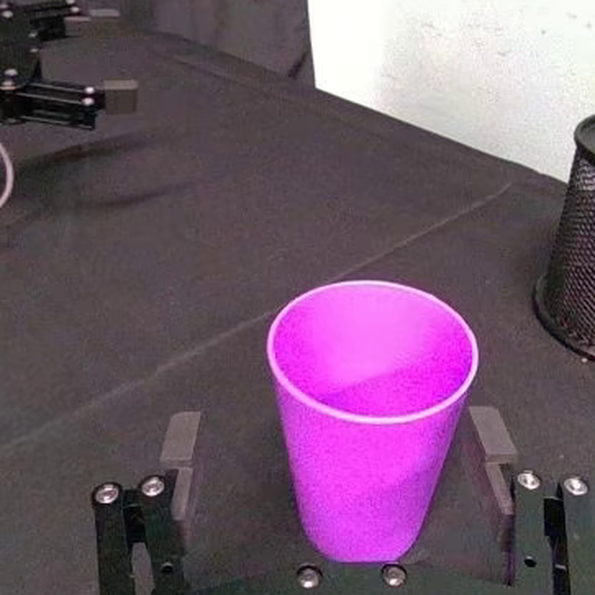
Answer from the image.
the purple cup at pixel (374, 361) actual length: 9.0 cm.
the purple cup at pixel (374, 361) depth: 23.5 cm.
